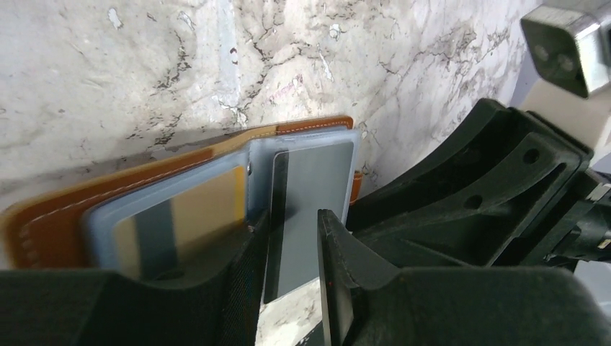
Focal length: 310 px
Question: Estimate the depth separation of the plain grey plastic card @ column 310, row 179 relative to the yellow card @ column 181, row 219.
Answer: roughly 5.2 cm

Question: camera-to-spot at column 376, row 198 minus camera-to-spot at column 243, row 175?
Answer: roughly 7.9 cm

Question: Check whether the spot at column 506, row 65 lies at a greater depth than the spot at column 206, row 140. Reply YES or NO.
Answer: YES

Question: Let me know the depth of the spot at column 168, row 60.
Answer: roughly 10.0 cm

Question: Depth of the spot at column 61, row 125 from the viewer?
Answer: roughly 8.4 cm

